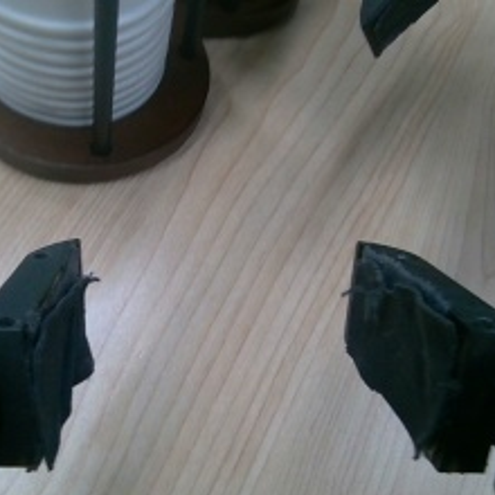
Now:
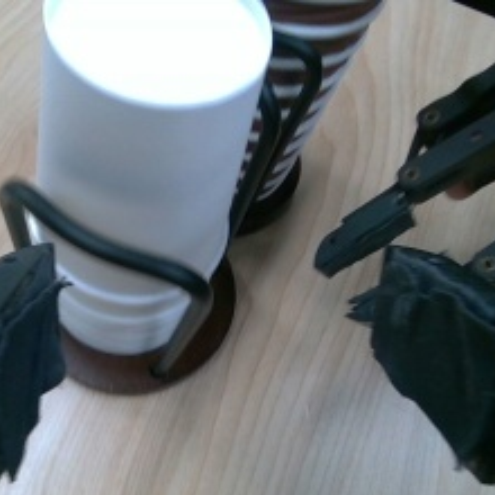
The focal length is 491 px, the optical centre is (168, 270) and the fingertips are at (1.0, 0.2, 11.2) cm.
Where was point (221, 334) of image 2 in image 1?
[185, 124]
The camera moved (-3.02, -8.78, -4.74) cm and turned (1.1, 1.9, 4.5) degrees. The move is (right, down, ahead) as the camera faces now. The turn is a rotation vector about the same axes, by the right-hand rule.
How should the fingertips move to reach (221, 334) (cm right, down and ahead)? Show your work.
In image 1: (185, 124)
Lens distortion: small
Without the rotation = (185, 124) rotated by (-1.1, -1.9, -4.5) degrees = (158, 134)
Shift in y = 134 - 334 = -200 px
Pixels from centre = 134 - 270 = -136 px
Depth = (focal length × move down - pixels from centre × move ahead) / shift = (491 × (-8.78) - (-136) × (-4.74)) / (-200) = (-4310.98 - 644.64) / (-200) = -4955.62 / (-200) = 24.8 cm
Right of the camera = (x - centre x) × depth / focal length = (221 - 168) × 24.8 / 491 = 2.7 cm
Down from the camera = (y - centre y) × depth / focal length = (334 - 270) × 24.8 / 491 = 3.2 cm
Offset = (right, down, depth) - fingertips = (2.7, 3.2, 24.8) - (1.0, 0.2, 11.2) = (1.7, 3.0, 13.6) cm
Between the fingers? no
